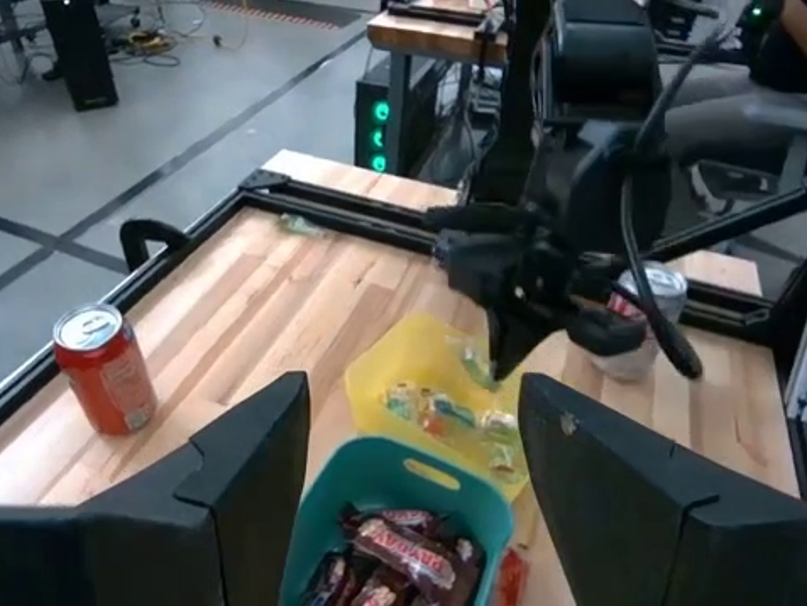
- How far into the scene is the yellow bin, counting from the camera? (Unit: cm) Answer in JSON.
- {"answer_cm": 58.3}
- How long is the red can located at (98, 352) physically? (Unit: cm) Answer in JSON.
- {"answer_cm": 12.7}
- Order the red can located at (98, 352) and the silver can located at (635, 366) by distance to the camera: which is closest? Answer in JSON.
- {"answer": "red can"}
